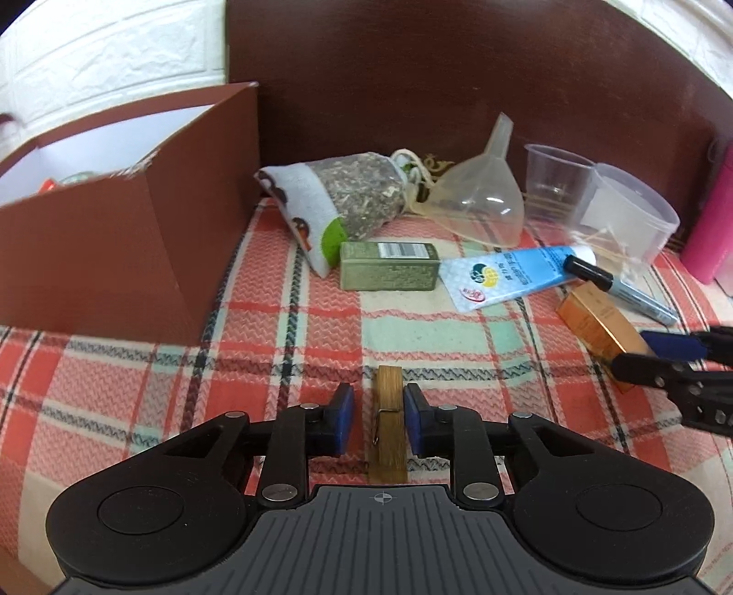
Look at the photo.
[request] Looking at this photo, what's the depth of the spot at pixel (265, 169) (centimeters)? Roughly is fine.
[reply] I'd estimate 21 centimeters.
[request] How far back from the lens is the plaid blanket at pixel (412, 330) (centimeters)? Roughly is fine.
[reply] About 20 centimeters from the camera.
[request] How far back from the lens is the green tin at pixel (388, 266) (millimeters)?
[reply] The camera is 207 millimeters from the green tin at pixel (388, 266).
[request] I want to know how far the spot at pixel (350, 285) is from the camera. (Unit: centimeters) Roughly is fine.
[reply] It's 21 centimeters away.
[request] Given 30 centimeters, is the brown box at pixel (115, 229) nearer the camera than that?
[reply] Yes.
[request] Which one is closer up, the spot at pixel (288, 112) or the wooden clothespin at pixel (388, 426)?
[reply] It's the wooden clothespin at pixel (388, 426).
